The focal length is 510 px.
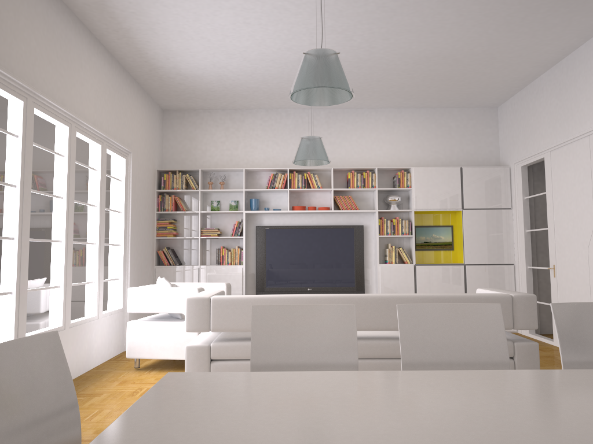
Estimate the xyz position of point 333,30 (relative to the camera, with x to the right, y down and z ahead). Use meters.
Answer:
(0.39, -1.89, 5.38)

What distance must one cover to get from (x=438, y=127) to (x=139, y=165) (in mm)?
4624

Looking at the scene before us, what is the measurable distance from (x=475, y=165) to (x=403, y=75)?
2.28 metres

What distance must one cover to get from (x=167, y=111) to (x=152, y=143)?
2.85 ft

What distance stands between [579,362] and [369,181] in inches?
224

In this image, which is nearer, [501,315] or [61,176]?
[501,315]

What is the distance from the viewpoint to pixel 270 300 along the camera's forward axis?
3.82 metres

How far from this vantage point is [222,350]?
3793 millimetres

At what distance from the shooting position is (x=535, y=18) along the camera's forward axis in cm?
514

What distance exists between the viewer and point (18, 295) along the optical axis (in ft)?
12.9

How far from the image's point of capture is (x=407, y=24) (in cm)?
524

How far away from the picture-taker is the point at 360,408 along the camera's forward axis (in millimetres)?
1438

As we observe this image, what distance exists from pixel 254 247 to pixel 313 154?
2519 mm

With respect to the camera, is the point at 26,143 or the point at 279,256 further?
the point at 279,256

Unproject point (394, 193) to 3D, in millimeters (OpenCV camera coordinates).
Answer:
(1525, -280, 8024)

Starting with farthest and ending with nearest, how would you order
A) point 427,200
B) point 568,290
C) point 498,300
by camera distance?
1. point 427,200
2. point 568,290
3. point 498,300

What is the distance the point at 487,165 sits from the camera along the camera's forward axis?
8.15 m

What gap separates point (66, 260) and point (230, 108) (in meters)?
4.14

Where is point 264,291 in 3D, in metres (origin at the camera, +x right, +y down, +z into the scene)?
(-0.49, 1.23, 7.82)

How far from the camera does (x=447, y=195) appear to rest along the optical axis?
7715 millimetres

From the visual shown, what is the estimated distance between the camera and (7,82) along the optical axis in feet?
12.4

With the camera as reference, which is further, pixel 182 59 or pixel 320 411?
pixel 182 59

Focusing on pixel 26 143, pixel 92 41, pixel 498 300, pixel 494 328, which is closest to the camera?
pixel 494 328
